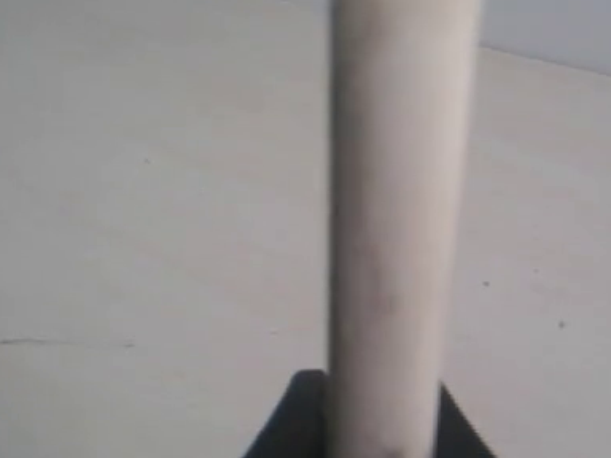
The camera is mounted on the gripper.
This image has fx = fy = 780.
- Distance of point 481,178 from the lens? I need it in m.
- 0.407m.
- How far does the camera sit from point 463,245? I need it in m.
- 0.364m, roughly.
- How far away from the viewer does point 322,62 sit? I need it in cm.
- 52.4cm from the camera.
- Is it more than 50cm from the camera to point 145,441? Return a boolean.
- False
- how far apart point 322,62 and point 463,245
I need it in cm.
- They're about 20.9cm apart.
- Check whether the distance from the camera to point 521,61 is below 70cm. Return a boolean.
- True
